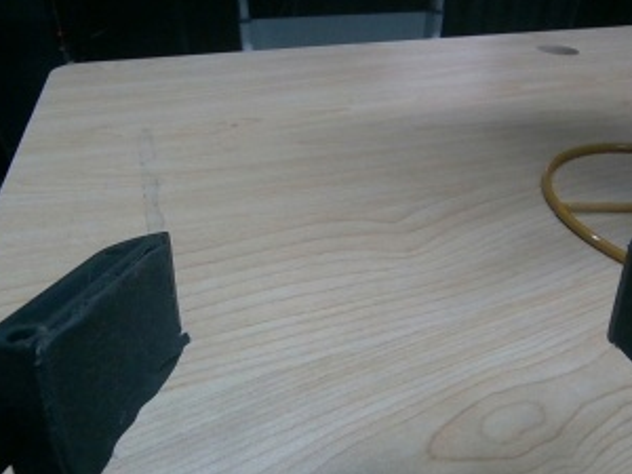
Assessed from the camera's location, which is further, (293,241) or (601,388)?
(293,241)

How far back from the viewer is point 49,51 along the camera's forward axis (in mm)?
1233

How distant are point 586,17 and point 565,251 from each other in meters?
1.57

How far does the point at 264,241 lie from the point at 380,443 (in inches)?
4.66

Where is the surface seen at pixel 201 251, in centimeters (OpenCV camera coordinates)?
(-5.5, 0.7, 22.6)

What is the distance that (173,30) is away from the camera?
1.54 metres

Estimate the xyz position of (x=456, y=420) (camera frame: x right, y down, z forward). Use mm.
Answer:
(47, 61, 149)

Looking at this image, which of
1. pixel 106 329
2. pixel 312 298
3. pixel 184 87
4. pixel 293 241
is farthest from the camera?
pixel 184 87

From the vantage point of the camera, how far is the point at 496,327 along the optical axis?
0.595ft

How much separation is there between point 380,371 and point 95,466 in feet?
0.37

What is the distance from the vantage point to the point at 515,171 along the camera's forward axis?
28.7 cm

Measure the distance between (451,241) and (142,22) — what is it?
1705mm

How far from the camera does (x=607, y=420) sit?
14.6 centimetres

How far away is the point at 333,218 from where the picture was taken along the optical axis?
247 mm

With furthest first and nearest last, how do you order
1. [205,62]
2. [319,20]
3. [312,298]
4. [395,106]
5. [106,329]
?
[319,20], [205,62], [395,106], [312,298], [106,329]

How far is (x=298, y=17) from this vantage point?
1.68 meters

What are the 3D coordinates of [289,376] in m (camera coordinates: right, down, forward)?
(-0.009, 0.050, 0.167)

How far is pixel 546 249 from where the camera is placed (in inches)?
8.73

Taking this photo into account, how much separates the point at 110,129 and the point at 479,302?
0.29 meters

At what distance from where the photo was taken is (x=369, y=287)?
7.98 inches

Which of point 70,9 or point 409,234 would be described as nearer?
point 409,234

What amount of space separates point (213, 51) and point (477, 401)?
1.68 metres

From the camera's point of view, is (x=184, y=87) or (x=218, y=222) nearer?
(x=218, y=222)
